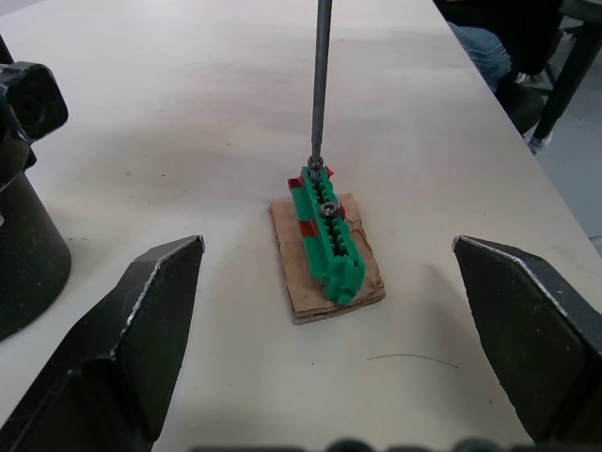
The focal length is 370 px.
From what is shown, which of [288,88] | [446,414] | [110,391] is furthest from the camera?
[288,88]

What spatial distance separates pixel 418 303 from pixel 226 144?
103 mm

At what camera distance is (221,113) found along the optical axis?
18.1 cm

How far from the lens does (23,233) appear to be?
92mm

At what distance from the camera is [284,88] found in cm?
20.3

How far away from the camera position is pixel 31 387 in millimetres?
55

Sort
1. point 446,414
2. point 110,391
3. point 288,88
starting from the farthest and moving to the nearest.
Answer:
point 288,88, point 446,414, point 110,391

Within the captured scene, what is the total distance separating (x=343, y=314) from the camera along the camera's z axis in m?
0.098

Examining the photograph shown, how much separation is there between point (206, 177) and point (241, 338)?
0.232ft

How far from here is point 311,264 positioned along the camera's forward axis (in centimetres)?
10.0

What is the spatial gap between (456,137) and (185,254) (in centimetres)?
13.4

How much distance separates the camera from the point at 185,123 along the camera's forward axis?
17.4 centimetres

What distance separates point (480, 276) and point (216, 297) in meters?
0.067

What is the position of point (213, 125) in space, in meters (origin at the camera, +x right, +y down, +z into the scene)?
(-0.041, -0.046, 0.172)

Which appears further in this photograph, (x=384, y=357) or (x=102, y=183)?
(x=102, y=183)

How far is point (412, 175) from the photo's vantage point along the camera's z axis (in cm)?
14.4

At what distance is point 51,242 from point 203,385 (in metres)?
0.060

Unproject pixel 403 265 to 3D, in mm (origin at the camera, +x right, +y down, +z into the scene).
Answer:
(30, 12, 110)

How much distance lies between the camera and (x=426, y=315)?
98mm

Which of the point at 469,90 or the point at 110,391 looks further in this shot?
the point at 469,90

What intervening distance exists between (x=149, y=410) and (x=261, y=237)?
62mm

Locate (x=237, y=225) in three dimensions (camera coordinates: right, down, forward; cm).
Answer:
(-2.1, 0.0, 12.3)

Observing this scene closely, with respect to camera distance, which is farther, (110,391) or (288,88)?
(288,88)
